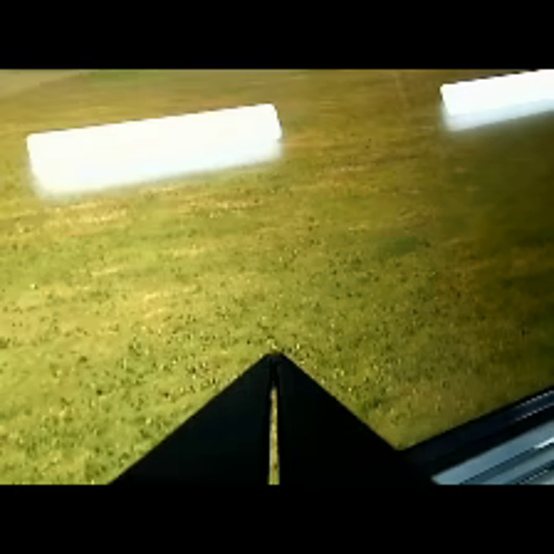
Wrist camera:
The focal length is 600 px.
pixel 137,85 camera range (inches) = 18.1
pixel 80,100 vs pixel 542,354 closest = pixel 80,100
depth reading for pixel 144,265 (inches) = 17.0
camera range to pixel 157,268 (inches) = 17.1
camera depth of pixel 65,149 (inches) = 16.9
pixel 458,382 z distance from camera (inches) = 20.1
